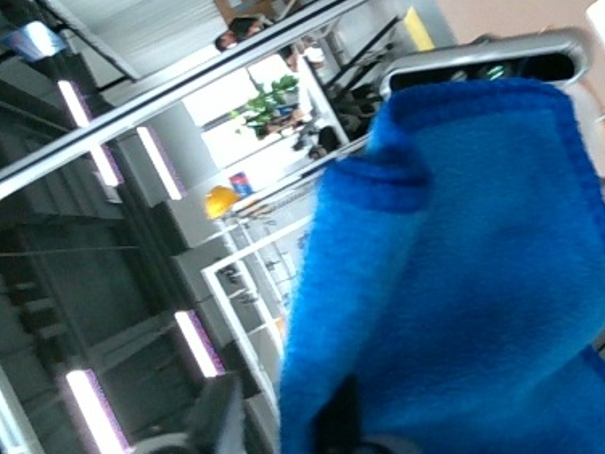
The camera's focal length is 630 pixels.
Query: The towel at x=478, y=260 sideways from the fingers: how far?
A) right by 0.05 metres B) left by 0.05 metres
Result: A
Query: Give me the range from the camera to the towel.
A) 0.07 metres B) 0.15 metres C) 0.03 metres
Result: B
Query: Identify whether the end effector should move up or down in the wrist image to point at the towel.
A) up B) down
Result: A
